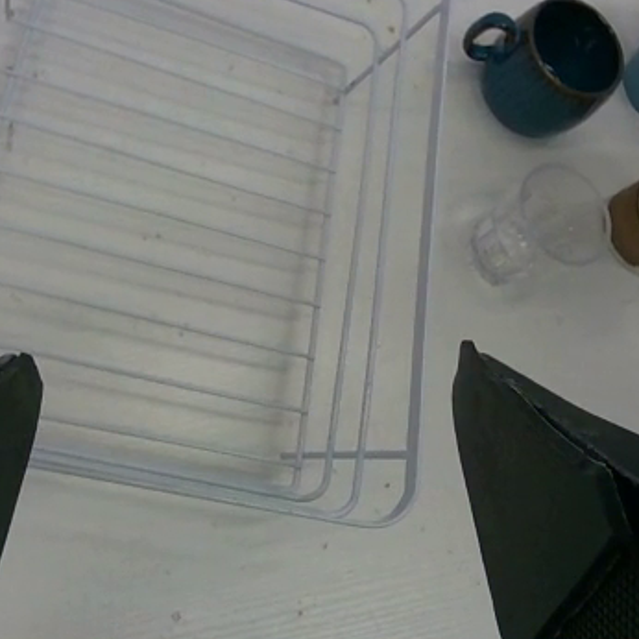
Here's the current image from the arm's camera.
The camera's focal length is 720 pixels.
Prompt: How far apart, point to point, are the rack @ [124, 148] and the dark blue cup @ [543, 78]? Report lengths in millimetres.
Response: 269

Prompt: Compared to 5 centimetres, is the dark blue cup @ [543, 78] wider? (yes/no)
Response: Yes.

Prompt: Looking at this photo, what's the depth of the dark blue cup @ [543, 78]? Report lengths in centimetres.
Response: 46.1

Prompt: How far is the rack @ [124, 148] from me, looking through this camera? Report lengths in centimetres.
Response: 41.9

